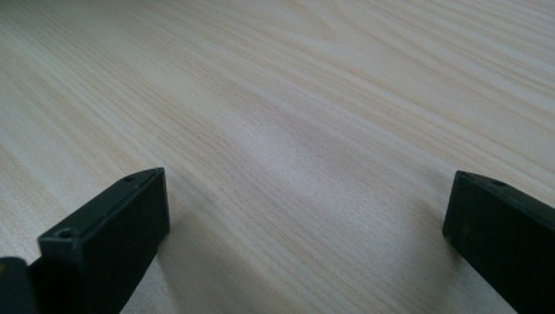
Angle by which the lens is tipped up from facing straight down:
27°
